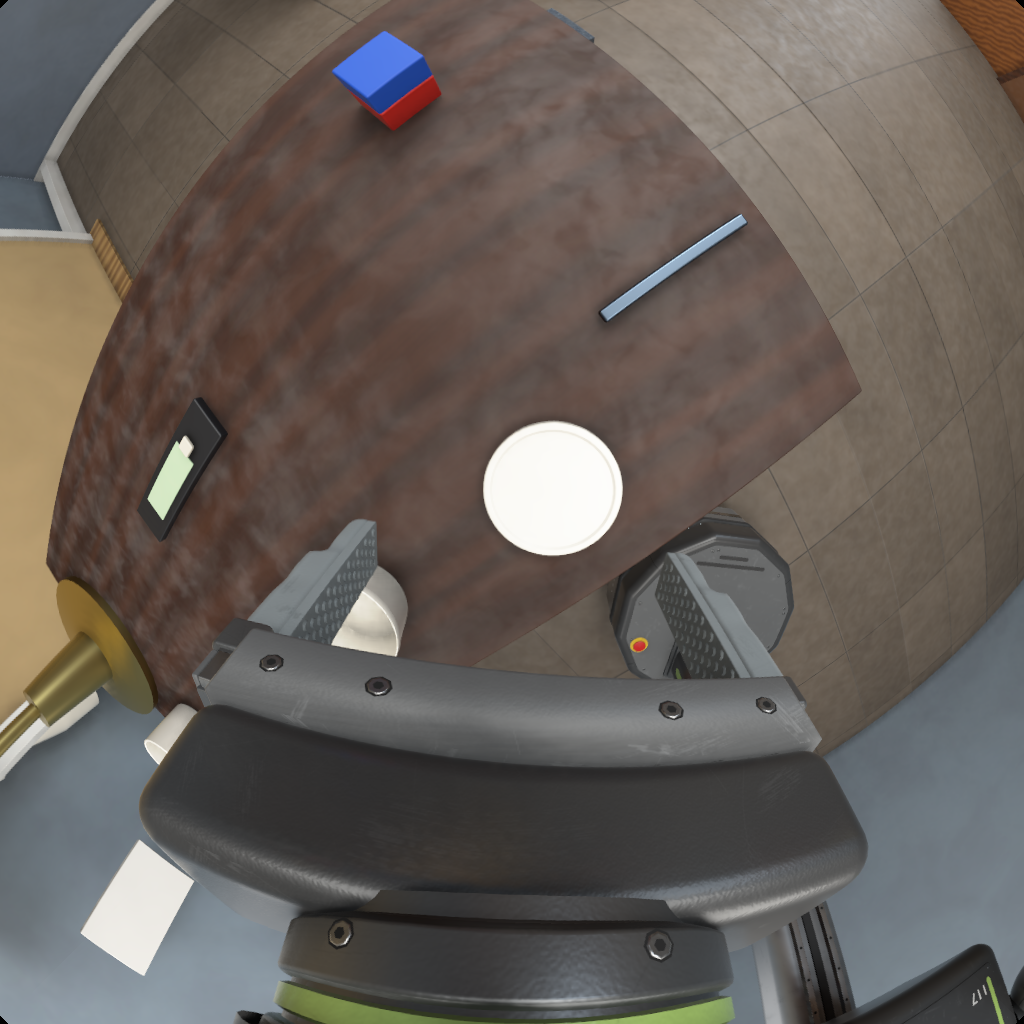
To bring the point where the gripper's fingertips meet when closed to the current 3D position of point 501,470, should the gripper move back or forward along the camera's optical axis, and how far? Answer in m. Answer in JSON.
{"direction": "forward", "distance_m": 0.156}

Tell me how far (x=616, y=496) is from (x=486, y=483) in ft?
0.32

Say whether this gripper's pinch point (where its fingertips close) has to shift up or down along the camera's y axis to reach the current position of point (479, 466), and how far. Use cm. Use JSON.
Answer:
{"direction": "up", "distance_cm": 5.3}

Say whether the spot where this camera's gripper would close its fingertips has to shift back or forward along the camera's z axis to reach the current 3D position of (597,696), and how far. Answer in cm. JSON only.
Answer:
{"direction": "back", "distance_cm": 9.3}

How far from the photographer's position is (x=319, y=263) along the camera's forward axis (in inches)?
10.97

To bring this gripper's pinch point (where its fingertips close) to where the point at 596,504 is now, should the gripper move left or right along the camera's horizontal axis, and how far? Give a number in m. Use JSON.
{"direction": "right", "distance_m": 0.060}

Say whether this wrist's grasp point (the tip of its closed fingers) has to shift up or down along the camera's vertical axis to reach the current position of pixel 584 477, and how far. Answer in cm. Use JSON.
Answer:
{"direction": "up", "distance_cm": 4.4}

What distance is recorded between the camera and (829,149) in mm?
736

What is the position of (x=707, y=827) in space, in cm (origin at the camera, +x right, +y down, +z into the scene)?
(2.7, 4.3, 4.4)

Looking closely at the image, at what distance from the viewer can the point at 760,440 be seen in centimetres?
29.8

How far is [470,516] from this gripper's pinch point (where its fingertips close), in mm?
183

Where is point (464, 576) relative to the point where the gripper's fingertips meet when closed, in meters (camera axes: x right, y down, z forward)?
(-0.043, 0.036, 0.199)

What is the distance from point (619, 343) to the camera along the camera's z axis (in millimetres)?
285

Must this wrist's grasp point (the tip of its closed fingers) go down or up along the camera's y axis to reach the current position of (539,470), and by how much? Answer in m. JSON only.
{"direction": "up", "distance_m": 0.049}

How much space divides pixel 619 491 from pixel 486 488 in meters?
0.10

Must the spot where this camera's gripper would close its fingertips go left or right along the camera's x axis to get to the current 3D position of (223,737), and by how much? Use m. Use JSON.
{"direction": "left", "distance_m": 0.046}

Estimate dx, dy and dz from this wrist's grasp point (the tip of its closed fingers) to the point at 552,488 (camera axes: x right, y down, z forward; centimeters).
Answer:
(2.7, -3.6, 15.8)

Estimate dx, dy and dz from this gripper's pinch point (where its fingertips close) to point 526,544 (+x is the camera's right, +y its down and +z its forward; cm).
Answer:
(0.8, 0.7, 17.4)

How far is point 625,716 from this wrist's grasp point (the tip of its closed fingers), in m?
0.10

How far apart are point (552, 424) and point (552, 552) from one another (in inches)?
3.93
